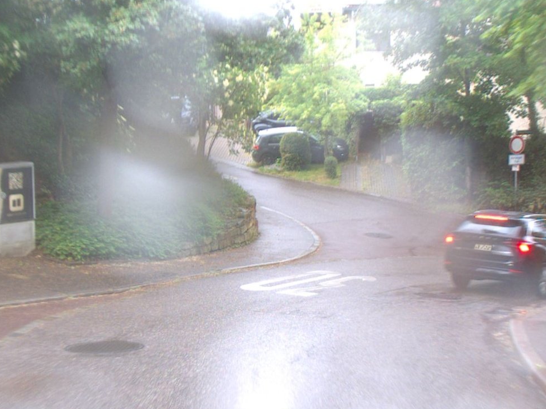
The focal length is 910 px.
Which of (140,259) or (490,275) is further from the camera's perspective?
(140,259)

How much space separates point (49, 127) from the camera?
68.2 feet

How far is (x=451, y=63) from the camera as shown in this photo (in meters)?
28.3

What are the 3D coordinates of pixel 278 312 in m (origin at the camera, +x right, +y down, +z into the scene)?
(0.07, 1.40, 12.32)

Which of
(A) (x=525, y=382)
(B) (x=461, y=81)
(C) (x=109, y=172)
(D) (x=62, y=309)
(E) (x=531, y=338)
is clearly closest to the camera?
(A) (x=525, y=382)

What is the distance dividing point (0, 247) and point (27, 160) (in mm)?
4164

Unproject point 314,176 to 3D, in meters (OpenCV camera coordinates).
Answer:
(1.71, -1.09, 36.95)

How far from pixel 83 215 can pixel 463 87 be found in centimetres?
2067

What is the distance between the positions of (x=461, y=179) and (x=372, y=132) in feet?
29.8

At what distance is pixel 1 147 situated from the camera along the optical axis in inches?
764

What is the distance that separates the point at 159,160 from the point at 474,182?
46.3 ft

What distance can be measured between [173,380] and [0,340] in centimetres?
282

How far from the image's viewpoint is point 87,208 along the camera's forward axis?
59.9ft

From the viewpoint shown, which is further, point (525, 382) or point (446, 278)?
point (446, 278)

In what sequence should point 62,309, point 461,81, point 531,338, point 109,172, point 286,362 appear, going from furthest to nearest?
point 461,81
point 109,172
point 62,309
point 531,338
point 286,362

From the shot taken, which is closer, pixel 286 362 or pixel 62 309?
pixel 286 362

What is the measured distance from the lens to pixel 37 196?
18526 mm

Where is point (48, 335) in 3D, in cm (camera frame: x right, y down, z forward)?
(-246, 137, 993)

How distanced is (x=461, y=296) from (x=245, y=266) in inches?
169

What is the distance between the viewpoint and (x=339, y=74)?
3802 centimetres

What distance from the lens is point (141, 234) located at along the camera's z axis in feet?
58.1

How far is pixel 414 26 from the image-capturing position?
31.3 m

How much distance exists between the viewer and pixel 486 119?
1189 inches
